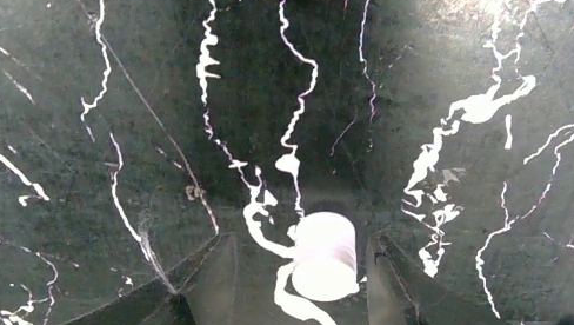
The distance from the camera to the small white cap near (325, 256) is 15.2 cm.
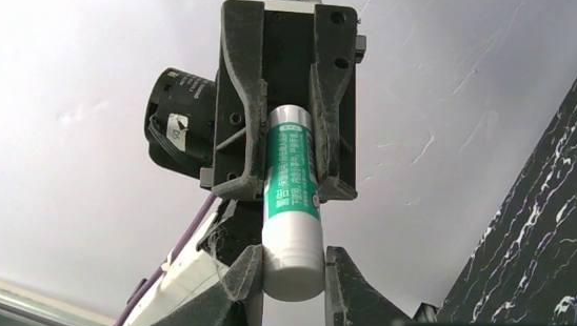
The distance from the camera to the glue stick near (292, 191) is 15.2 cm.
